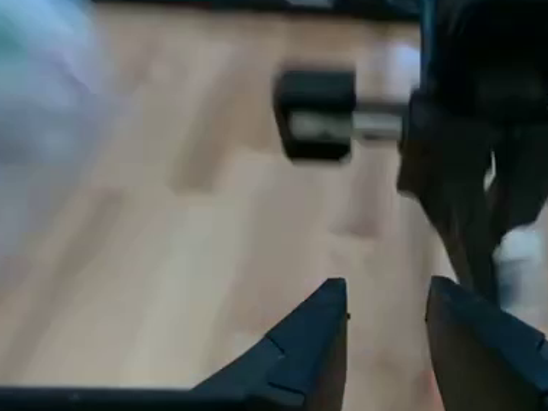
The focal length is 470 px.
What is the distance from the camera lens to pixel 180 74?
48.2cm

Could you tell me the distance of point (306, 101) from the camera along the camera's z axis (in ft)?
0.61

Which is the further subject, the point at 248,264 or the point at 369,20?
the point at 369,20

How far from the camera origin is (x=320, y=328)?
76 mm

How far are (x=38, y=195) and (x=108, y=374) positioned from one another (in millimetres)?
172

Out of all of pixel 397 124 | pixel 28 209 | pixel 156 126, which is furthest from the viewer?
pixel 156 126

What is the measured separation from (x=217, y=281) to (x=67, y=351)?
9.7 cm

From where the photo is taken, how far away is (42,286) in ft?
1.08

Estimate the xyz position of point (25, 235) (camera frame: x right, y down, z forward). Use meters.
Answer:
(-0.179, 0.022, 0.361)

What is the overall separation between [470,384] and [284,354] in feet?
0.10

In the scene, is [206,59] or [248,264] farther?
[206,59]

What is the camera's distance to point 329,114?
0.19 metres

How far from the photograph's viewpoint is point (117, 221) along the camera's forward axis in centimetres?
36.1

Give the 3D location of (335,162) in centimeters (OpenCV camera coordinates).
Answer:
(3.1, -2.1, 23.0)

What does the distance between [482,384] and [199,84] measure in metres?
0.44

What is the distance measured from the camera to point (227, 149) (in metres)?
0.40

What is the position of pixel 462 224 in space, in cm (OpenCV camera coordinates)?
(7.4, 0.7, 17.5)

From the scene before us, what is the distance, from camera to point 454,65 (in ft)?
0.60

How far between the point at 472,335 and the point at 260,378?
3.5 centimetres

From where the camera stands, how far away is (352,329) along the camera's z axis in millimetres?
283

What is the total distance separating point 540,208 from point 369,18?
398 mm

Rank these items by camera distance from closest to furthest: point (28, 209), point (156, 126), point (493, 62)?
1. point (493, 62)
2. point (28, 209)
3. point (156, 126)

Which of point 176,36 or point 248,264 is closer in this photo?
point 248,264
